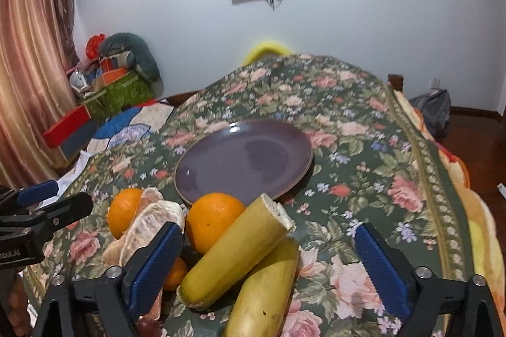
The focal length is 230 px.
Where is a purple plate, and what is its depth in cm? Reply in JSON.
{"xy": [243, 161], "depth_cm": 32.4}
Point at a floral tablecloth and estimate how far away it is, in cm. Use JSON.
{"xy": [365, 143], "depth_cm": 31.9}
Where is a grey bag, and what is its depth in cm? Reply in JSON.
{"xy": [432, 110], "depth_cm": 108.4}
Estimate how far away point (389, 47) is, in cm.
120.8
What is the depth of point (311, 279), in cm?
17.2
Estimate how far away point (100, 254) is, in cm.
20.4
